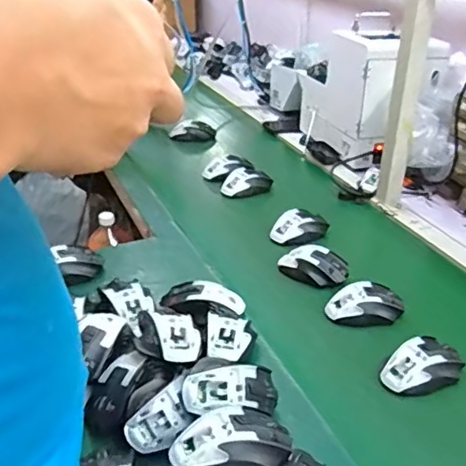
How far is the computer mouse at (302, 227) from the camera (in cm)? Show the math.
Endpoints: (271, 227), (328, 227)
True span ≈ 10.6 cm
Span in the image = 328 - 271 = 57 px
Focal length ≈ 550 px
Depth = focal length * true span / span in the image = 550 * 10.6 / 57 = 102.3 cm
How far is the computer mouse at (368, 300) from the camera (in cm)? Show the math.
Endpoints: (324, 306), (404, 306)
True span ≈ 12.0 cm
Span in the image = 404 - 324 = 80 px
Depth = focal length * true span / span in the image = 550 * 12.0 / 80 = 82.5 cm
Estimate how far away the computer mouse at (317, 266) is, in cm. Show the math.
Endpoints: (281, 256), (346, 279)
True span ≈ 11.4 cm
Span in the image = sqrt((346 - 281)^2 + (279 - 256)^2) = 69 px
Depth = focal length * true span / span in the image = 550 * 11.4 / 69 = 90.9 cm
